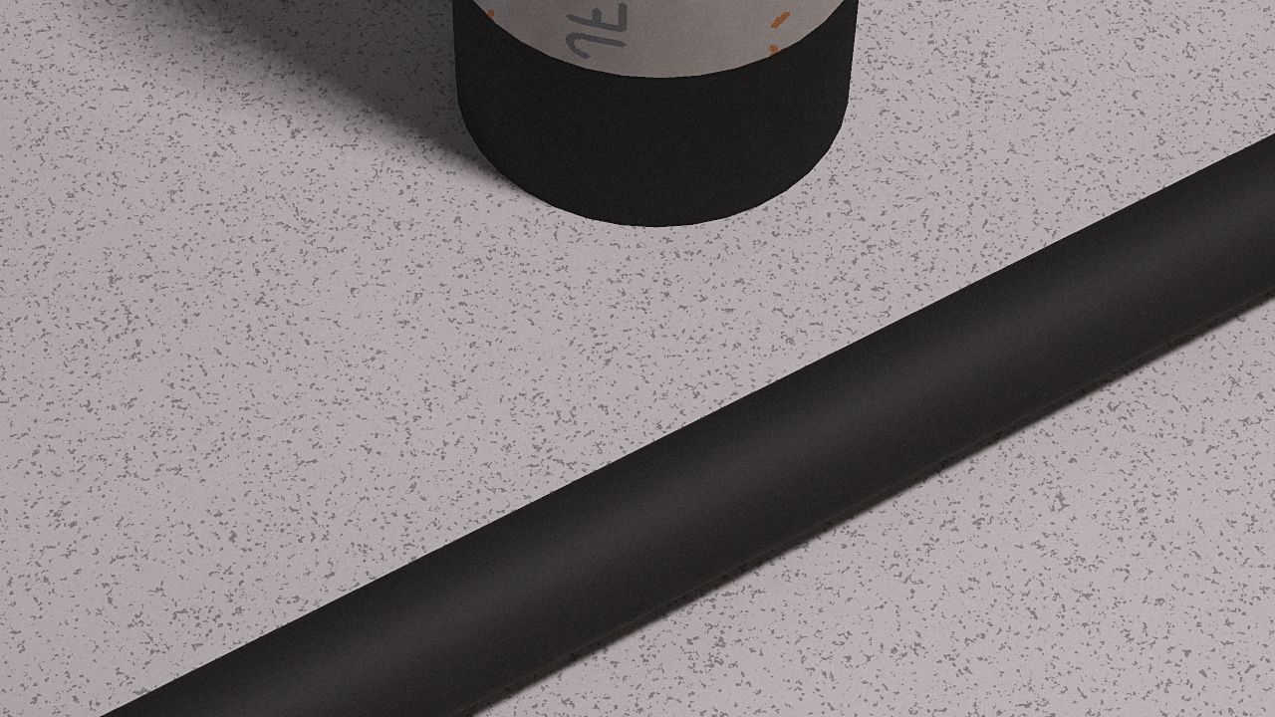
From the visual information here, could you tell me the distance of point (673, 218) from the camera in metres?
0.527

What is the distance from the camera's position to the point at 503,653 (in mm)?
449

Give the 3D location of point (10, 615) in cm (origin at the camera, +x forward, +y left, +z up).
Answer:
(47.4, 10.4, -4.3)

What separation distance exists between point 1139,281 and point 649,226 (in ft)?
0.304

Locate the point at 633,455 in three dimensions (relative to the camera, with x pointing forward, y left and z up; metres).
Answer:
(0.469, 0.001, -0.016)

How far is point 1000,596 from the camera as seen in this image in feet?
1.573

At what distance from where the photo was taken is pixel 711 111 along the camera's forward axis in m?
0.506

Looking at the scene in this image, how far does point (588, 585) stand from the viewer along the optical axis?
1.489 feet

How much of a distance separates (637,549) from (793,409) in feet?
0.121

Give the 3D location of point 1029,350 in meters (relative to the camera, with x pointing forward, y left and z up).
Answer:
(0.483, -0.066, 0.001)

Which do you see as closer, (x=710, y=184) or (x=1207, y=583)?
(x=1207, y=583)

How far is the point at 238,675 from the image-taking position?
43.8 centimetres

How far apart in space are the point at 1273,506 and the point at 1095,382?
0.127 ft

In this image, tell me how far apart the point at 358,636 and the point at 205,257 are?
0.107 metres

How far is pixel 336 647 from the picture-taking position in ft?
1.448

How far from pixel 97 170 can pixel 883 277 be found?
0.486 ft

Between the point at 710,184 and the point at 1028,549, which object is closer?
the point at 1028,549

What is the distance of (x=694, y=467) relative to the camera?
46.4 centimetres

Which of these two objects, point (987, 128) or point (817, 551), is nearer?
point (817, 551)

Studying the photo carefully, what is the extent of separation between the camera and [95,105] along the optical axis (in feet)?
1.791

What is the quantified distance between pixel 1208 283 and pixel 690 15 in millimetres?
102

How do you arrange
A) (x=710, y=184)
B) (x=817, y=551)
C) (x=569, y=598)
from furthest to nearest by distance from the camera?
(x=710, y=184)
(x=817, y=551)
(x=569, y=598)

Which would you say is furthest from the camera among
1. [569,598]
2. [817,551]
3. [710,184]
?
[710,184]
